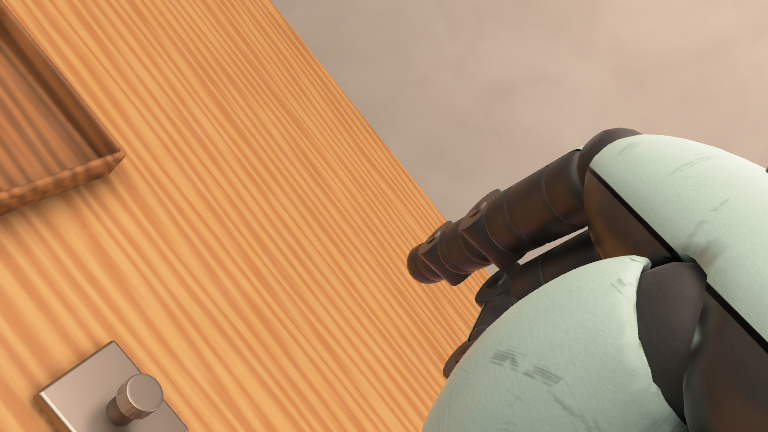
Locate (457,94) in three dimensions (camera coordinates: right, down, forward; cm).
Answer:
(25.8, -42.6, 236.8)

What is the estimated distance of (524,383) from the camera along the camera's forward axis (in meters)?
0.078

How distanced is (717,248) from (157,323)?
66.5 centimetres

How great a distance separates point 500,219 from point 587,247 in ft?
0.061

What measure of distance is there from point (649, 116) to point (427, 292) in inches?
55.06

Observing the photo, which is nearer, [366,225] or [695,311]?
[695,311]

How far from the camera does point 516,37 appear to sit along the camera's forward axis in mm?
2241

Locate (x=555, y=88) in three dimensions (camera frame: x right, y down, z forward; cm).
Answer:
(57.2, -42.5, 225.1)

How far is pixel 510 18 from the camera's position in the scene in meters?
2.228

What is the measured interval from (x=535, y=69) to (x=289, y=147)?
4.654 feet

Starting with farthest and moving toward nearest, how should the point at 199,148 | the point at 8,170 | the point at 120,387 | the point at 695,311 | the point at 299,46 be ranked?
1. the point at 299,46
2. the point at 199,148
3. the point at 8,170
4. the point at 120,387
5. the point at 695,311

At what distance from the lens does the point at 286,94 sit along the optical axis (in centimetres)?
114.3

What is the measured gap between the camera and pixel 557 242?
7.930 feet

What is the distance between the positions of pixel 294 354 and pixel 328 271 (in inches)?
6.74

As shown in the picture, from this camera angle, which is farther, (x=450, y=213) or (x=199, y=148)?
(x=450, y=213)

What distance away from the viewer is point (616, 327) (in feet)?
0.242

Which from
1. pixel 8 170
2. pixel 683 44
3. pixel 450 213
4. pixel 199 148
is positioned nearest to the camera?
pixel 8 170

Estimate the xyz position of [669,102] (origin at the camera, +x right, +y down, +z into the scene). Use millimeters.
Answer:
(908, -361, 2147)

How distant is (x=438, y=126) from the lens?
2428mm

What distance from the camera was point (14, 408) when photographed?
529mm

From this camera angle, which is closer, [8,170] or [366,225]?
[8,170]

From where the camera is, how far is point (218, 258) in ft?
2.605

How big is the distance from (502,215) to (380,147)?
1.166 metres
